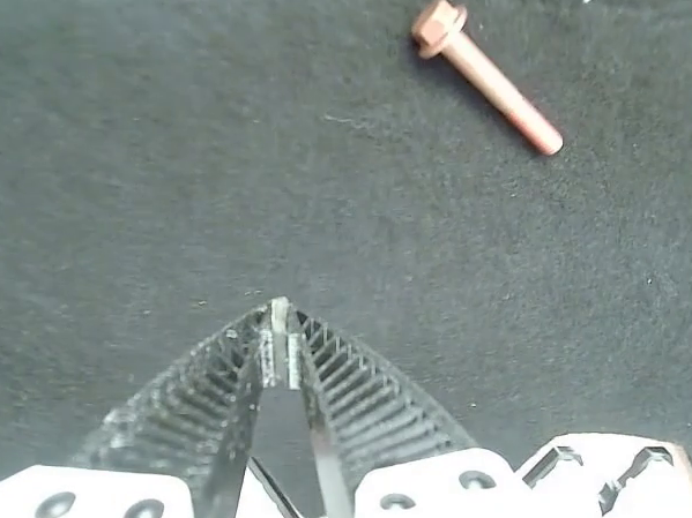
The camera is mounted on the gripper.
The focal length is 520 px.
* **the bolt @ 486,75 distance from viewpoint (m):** 0.192
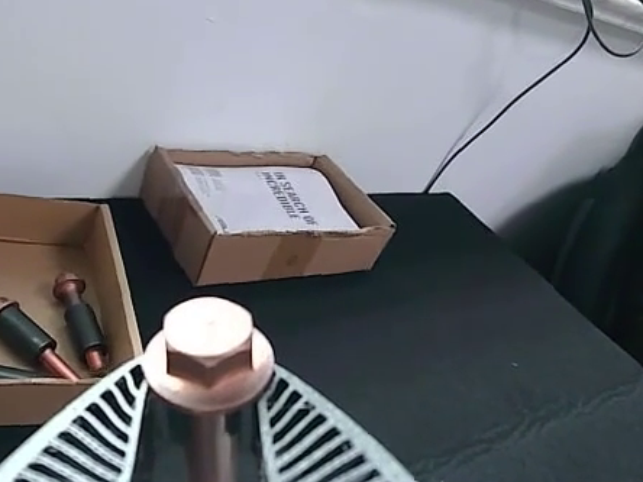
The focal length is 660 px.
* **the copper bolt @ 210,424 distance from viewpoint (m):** 0.113
